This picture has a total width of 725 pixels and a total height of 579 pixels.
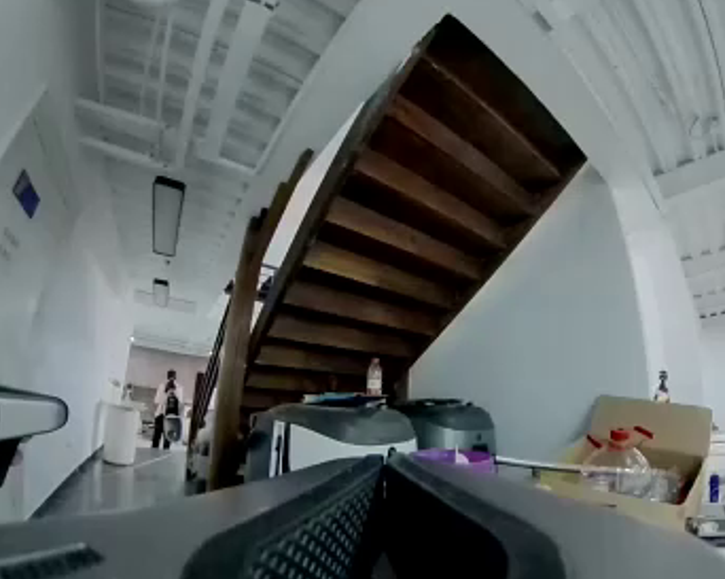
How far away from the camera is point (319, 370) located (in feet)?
7.27

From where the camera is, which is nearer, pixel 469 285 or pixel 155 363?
pixel 469 285

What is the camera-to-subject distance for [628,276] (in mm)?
1353

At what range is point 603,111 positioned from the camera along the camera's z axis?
45.04 inches

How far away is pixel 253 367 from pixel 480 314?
156.0 cm

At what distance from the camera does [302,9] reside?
1114 mm

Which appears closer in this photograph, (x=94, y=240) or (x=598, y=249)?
(x=598, y=249)

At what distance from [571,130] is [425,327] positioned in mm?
1547

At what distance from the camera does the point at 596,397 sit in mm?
1347

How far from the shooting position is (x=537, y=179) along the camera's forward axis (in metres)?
1.70

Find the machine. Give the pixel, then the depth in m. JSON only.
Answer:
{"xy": [388, 420], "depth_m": 1.134}

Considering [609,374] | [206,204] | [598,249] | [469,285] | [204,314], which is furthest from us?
[204,314]

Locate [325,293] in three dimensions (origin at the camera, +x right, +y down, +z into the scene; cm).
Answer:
(-22.0, 2.4, 188.2)

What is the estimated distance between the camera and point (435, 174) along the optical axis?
1570 millimetres

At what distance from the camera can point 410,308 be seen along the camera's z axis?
7.237 feet

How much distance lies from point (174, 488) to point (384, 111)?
364.2cm

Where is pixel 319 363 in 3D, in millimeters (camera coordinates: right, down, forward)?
(-312, 524, 2227)

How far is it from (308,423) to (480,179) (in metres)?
1.41

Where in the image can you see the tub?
(452, 454)
